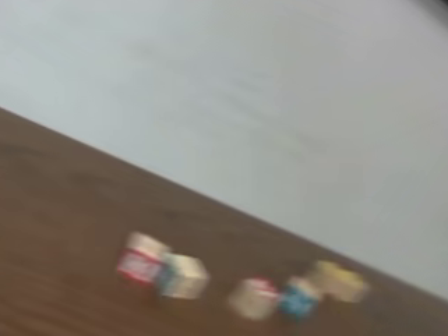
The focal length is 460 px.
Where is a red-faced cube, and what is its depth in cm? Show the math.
Location: (145, 251)
Opposite edges: (132, 277), (152, 239)
Apparent span = √((152 - 132)² + (277 - 239)²) = 43 px
Actual span ≈ 4.0 cm
Distance from the camera = focal length · actual span / apparent span = 460 · 4.0 / 43 = 42.8 cm
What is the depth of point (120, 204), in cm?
52.3
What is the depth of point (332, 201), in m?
0.71
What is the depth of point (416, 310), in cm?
74.7
